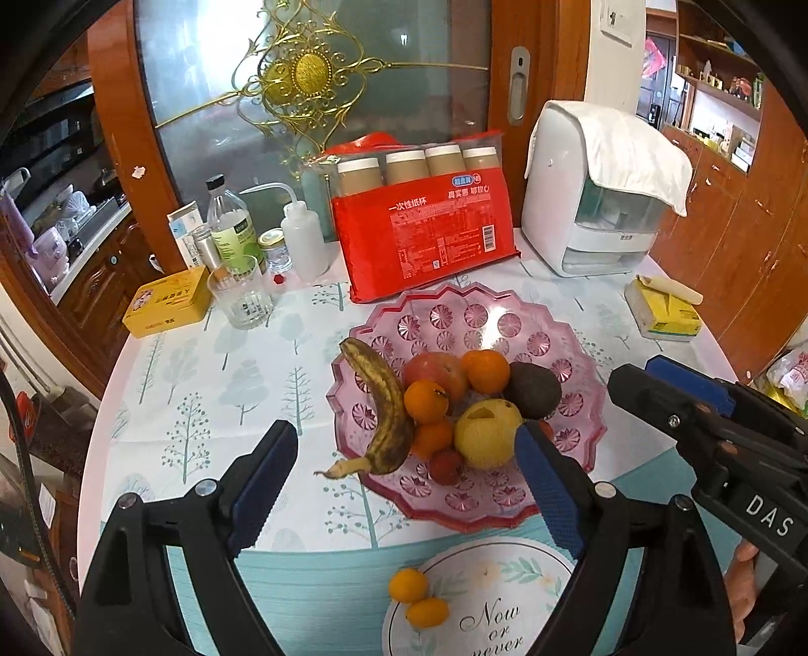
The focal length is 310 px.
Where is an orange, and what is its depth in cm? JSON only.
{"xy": [424, 397], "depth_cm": 25.8}
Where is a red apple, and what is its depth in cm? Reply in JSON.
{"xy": [444, 370], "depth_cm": 30.4}
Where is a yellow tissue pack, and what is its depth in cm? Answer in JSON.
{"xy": [172, 302], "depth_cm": 41.5}
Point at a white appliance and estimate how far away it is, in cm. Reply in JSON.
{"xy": [604, 178], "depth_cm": 30.1}
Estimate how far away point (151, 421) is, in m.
0.33
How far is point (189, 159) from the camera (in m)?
0.40
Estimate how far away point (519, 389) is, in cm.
29.0
